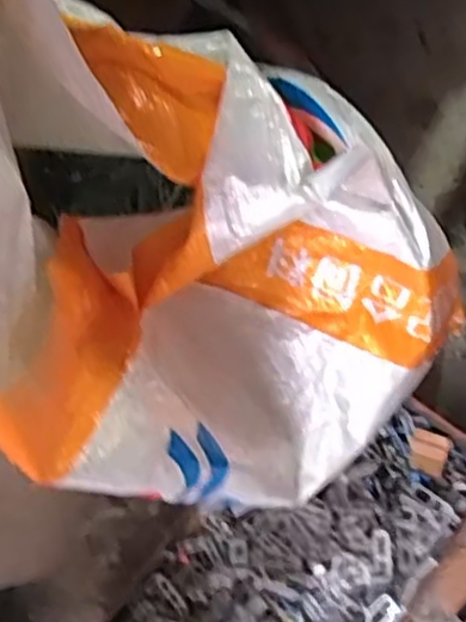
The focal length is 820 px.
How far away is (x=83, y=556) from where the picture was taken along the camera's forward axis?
0.91 metres

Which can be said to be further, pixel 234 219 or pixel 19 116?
pixel 19 116

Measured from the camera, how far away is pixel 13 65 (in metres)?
0.50

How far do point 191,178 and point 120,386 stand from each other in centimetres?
12.6

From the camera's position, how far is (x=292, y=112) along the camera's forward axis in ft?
1.66

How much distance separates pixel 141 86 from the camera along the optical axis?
452 mm

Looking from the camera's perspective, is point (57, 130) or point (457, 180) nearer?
point (57, 130)

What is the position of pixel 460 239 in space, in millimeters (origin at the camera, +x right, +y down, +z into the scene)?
(278, -88, 976)

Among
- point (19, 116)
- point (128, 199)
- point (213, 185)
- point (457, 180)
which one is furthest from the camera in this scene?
point (457, 180)

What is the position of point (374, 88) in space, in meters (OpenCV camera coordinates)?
(0.180, -0.283, 1.018)

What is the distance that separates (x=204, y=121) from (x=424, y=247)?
0.17 metres

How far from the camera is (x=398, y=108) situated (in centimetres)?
103.0

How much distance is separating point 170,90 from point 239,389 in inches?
8.38

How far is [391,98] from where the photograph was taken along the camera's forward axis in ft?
3.37

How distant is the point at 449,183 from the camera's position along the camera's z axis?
1.00 meters

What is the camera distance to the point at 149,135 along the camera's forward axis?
0.46m

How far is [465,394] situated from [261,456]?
1.505 feet

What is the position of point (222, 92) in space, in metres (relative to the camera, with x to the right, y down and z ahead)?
(-0.005, -0.127, 0.473)

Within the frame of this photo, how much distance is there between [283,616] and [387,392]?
38.5cm

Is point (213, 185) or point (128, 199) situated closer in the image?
point (213, 185)

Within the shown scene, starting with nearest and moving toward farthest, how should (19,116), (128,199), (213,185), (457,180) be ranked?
(213,185), (19,116), (128,199), (457,180)

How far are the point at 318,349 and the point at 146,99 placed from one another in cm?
21.8

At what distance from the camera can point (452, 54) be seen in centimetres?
101.7
